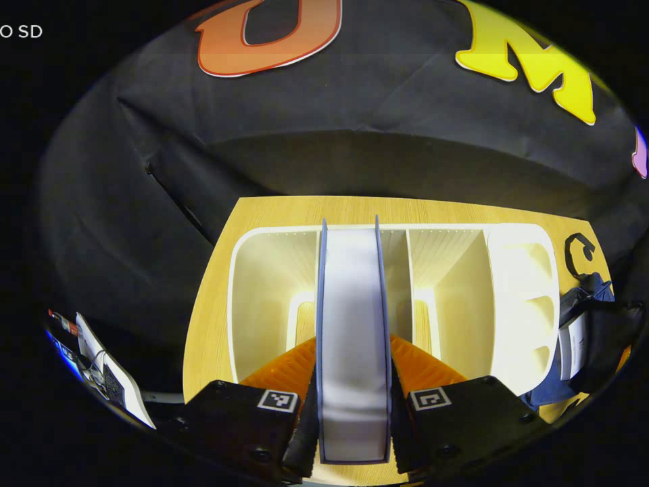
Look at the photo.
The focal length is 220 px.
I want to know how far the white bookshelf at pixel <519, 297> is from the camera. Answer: 13.7 cm
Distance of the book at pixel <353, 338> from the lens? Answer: 11.3 cm
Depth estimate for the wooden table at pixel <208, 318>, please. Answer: 33.7 cm
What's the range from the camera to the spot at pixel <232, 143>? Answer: 35.1 cm
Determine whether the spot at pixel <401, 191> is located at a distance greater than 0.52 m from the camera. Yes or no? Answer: no
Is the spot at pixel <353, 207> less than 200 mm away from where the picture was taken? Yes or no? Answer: no
